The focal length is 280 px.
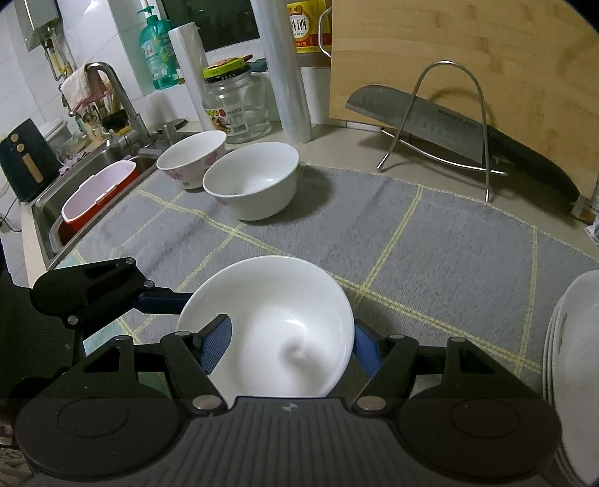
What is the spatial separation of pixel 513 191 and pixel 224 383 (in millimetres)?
373

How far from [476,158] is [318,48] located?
0.289m

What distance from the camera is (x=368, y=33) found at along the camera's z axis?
0.241 meters

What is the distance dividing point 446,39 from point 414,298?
0.274 metres

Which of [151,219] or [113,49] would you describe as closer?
[151,219]

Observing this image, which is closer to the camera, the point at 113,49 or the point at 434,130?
the point at 434,130

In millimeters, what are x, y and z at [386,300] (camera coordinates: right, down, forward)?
(76, 35, 210)

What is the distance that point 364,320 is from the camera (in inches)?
8.01

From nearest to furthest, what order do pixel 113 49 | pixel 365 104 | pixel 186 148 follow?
pixel 365 104 → pixel 186 148 → pixel 113 49

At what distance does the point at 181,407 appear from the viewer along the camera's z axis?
0.054m

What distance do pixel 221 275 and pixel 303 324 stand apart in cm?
5.9

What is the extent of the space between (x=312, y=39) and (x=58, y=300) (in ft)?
1.494

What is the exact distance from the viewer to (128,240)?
1.101 feet

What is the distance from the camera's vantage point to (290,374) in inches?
6.16

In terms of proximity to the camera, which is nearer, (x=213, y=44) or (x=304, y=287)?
(x=304, y=287)

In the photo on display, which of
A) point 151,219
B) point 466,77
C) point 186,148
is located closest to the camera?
point 466,77

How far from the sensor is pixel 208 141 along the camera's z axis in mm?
394

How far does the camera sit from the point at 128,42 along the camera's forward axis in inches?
20.85

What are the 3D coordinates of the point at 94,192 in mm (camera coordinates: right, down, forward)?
(-481, -155, 551)

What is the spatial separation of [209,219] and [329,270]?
0.164 m

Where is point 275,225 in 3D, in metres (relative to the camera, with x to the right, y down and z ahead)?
(-0.016, -0.032, 0.294)

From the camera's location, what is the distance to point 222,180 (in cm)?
31.6

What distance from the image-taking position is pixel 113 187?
1.464 ft
